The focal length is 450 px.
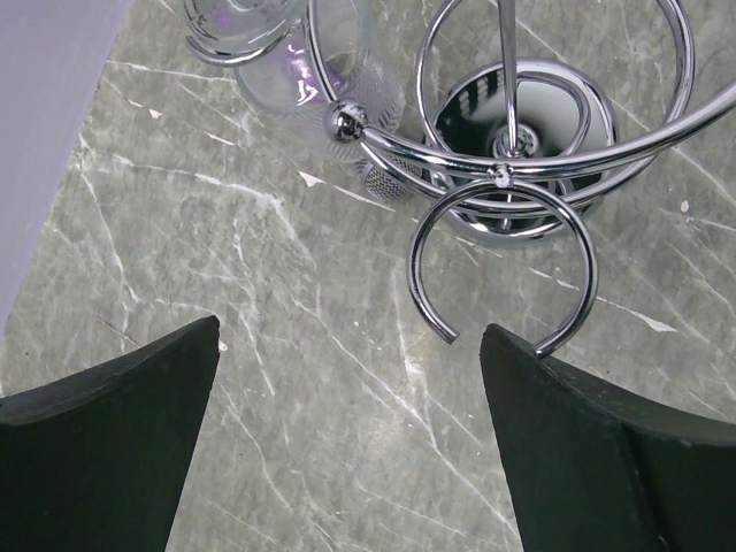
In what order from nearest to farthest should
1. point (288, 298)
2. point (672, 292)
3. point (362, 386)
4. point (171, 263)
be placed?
point (672, 292)
point (362, 386)
point (288, 298)
point (171, 263)

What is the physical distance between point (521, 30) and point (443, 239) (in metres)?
0.18

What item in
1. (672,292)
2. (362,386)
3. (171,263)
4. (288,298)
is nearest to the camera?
(672,292)

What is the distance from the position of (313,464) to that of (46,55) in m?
0.47

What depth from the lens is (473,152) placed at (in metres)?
0.35

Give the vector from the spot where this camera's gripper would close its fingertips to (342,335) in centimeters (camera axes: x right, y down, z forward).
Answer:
(-1.5, 3.1, 24.3)

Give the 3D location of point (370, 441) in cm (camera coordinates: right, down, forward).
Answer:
(0.4, 13.7, 38.0)

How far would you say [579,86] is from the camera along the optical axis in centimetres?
33.8

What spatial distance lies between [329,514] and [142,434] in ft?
1.10

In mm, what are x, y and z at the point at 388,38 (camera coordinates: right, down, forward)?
(19, -212, 394)

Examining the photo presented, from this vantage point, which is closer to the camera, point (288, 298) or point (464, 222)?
point (464, 222)

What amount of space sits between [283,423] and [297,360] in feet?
0.19

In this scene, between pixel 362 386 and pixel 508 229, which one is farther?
pixel 362 386

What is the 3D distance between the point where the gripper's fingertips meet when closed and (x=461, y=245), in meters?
0.24

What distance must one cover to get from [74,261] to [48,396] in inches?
18.93

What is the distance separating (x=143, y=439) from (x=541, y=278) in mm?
311

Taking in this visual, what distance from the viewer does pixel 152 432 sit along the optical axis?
4.10 inches

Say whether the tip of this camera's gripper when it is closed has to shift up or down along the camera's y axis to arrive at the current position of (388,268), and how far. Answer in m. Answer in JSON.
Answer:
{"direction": "up", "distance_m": 0.026}

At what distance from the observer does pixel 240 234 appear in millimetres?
427

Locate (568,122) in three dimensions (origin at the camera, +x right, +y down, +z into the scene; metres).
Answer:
(0.154, -0.119, 0.340)

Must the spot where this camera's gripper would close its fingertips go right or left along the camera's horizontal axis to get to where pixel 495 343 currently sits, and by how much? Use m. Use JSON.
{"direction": "right", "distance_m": 0.044}

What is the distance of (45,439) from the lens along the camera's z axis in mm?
70

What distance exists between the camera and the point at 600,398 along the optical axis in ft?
0.28

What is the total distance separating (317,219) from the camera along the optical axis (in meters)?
0.41

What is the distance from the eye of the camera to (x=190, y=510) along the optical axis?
428 millimetres

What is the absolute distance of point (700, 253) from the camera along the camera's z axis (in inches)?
12.47
